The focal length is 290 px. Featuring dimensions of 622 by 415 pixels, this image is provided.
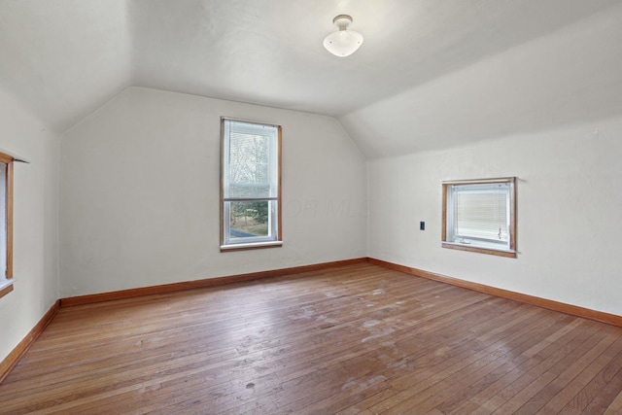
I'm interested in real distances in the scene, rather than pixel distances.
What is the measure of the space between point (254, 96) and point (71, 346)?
3217mm

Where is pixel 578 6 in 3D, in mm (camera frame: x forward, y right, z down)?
(1985, 1816, -1365)

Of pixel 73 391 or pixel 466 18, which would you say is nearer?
pixel 73 391

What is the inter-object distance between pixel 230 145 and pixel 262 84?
1042mm

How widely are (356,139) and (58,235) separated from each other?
4.28 meters

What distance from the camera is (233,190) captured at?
4.12 metres

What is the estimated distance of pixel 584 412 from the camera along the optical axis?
1606mm

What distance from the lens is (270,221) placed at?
4484 millimetres

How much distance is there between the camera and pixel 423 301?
3305 mm

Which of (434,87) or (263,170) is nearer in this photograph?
(434,87)

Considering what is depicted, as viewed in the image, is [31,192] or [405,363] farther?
[31,192]

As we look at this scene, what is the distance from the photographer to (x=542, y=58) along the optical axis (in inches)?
99.4

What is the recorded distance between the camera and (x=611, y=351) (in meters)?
2.23

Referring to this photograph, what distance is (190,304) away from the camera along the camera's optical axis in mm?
3234

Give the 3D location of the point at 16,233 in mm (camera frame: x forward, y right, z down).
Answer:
(2191, -2208, 196)

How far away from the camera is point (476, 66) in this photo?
2.86 meters

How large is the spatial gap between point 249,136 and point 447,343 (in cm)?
348

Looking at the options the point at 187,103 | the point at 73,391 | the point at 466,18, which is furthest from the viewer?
the point at 187,103

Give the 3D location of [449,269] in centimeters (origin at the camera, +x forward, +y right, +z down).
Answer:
(409, 194, 87)

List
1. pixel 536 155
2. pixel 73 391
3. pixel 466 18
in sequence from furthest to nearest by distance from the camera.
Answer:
pixel 536 155, pixel 466 18, pixel 73 391

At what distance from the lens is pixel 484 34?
234cm

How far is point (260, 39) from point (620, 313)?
4.01m

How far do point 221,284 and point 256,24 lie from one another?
3095mm
